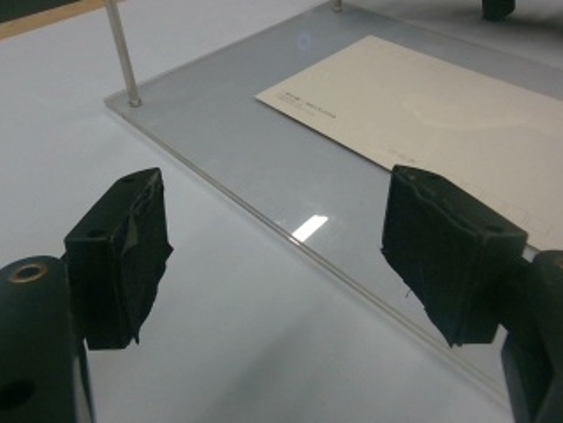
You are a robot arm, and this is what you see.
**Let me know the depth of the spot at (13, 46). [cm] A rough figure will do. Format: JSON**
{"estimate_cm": 30}

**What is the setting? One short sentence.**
It is a smooth, pale surface with a clear sheet set up on it.

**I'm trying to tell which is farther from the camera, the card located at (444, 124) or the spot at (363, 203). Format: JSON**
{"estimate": "card located at (444, 124)"}

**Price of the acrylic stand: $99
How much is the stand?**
It costs $99.

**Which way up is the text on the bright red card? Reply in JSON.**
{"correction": "The card is cream, not bright red."}

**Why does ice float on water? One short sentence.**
Ice floats because it is less dense than liquid water.

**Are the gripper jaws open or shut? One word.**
Open

